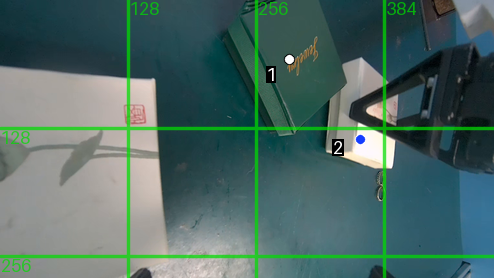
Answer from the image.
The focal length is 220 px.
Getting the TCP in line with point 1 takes 22 millimeters right and 68 millimeters up.
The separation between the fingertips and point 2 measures 152 millimeters.
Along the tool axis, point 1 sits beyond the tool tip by 107 millimeters.
